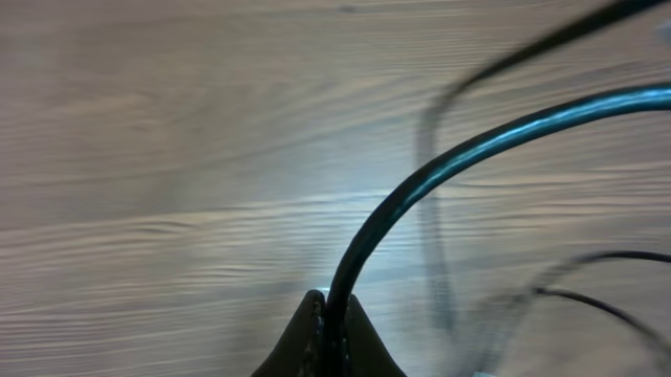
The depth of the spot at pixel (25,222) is 28.7 cm.
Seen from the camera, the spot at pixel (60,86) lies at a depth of 32.4 cm.
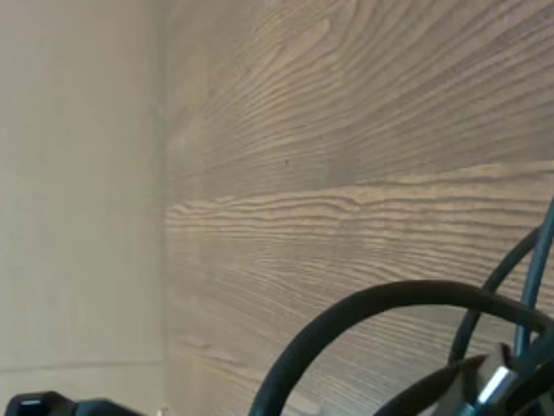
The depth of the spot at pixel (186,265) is 77.8 cm.
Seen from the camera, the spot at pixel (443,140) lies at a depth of 33.5 cm.
